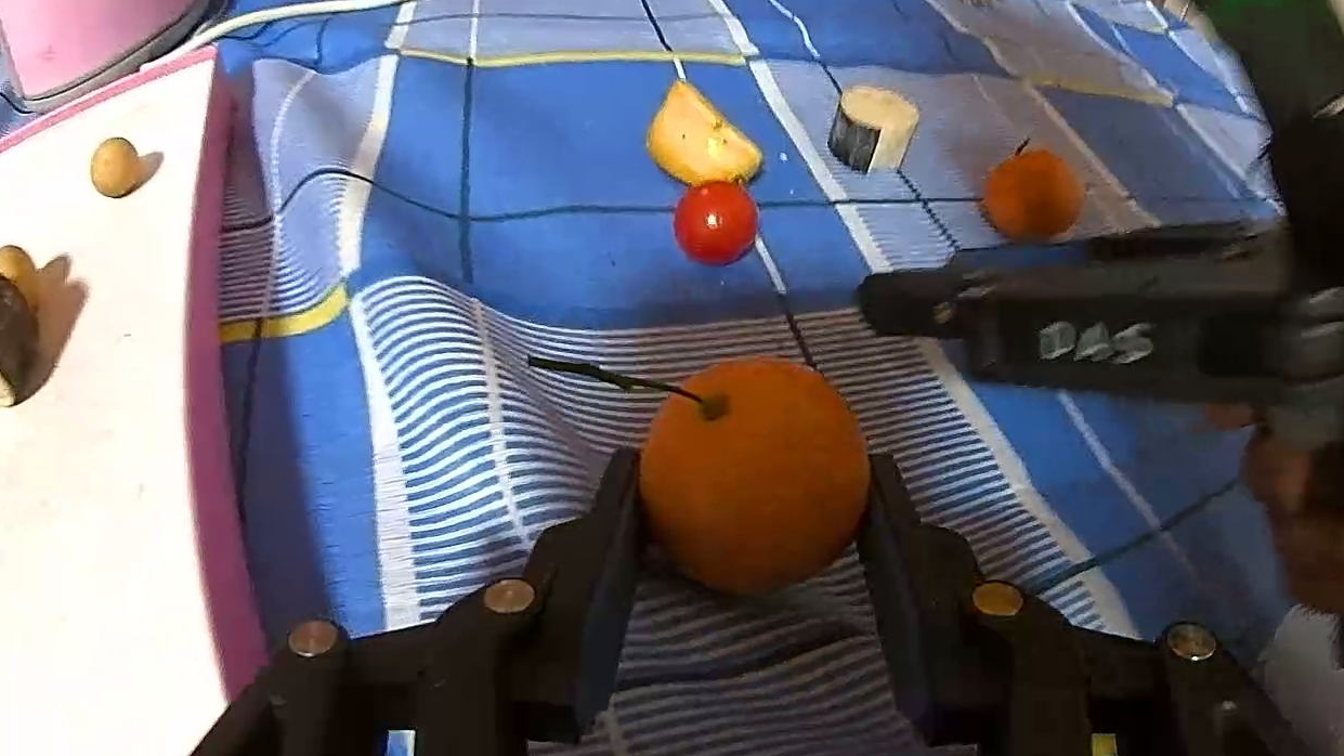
Query: Would the cut stub be too wide to fit between fingers spread 2 cm apart?
Result: Yes.
Query: Is the red tomato at (716, 221) too wide to go between the gripper's fingers at their full opening of 3.7 cm?
Result: No.
Query: In the wrist camera's frame, what's the left/right, up/down and forward/back translation from the cut stub at (872, 128) to the red tomato at (716, 221)?
Result: 5.7 cm left / 4.3 cm down / 5.4 cm back.
Query: From the yellow wedge at (702, 133), in which camera directions and by how much does the blue checked cloth at (537, 145) lie? Left/right, up/down, forward/back please.
Result: 6.1 cm left / 0.1 cm down / 0.7 cm forward.
